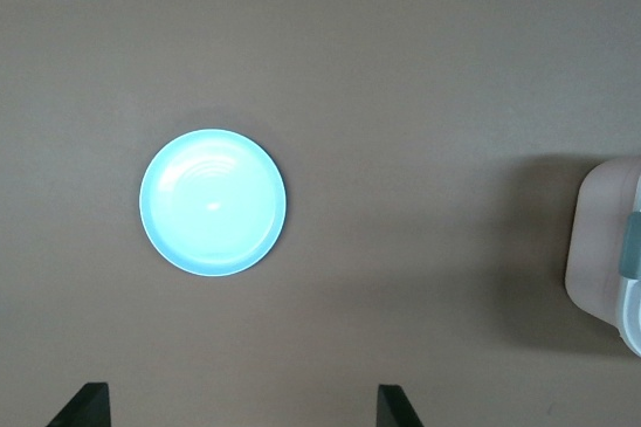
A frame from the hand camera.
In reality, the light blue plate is 0.19 m wide.
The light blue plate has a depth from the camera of 0.58 m.
